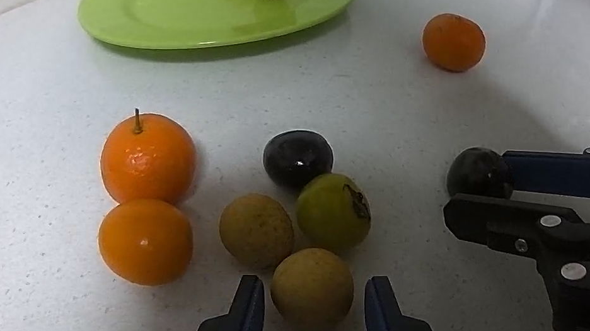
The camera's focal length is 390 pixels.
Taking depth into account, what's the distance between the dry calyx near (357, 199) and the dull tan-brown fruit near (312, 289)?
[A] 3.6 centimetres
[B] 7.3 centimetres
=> A
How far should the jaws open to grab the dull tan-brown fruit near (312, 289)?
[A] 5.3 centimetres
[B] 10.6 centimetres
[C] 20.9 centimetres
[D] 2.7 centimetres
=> D
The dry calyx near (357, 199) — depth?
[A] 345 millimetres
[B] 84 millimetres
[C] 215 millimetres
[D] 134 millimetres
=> D
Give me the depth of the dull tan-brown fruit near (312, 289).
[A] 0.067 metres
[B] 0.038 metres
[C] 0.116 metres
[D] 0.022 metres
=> C
